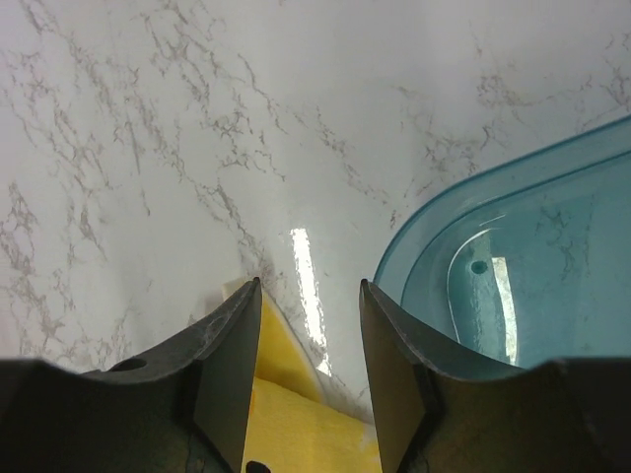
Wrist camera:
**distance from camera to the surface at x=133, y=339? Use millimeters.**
354 millimeters

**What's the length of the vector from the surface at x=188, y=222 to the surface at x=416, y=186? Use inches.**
7.2 inches

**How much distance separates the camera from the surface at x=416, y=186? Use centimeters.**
25.8 centimeters

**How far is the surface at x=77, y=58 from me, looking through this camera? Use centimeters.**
32.4 centimeters

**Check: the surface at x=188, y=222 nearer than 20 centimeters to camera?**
No

